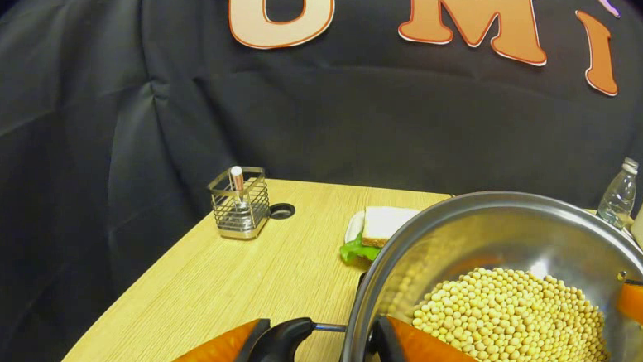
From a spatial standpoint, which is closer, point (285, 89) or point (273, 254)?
point (273, 254)

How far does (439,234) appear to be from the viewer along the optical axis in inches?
6.78

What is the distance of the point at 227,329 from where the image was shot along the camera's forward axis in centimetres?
24.5

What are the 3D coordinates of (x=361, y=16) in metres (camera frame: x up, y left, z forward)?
(0.420, -0.090, 0.483)

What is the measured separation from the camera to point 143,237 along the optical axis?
22.58 inches

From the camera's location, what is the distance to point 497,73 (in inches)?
18.14

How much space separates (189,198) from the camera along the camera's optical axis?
705 millimetres

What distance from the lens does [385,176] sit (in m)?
0.665

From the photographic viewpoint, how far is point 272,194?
586 mm

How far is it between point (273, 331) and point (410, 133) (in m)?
0.576

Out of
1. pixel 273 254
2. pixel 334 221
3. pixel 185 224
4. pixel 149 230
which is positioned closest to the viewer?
pixel 273 254

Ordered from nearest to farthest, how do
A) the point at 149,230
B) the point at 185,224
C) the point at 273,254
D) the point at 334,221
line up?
1. the point at 273,254
2. the point at 334,221
3. the point at 149,230
4. the point at 185,224

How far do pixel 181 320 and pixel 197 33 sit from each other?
75.1cm

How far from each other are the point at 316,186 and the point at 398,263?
1.576 ft

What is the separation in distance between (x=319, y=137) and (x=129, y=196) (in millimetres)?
519

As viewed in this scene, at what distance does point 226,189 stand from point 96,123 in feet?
1.367

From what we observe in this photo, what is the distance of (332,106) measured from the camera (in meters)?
0.616

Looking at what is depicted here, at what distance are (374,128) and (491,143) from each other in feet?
0.965

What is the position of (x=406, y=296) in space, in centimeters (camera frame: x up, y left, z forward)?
(-9.2, -6.2, 16.5)

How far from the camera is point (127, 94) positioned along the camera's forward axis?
0.501m

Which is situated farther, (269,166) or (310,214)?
(269,166)

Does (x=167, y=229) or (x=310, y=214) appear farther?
(x=167, y=229)

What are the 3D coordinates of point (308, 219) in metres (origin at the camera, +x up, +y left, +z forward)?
(-0.082, 0.024, 0.484)
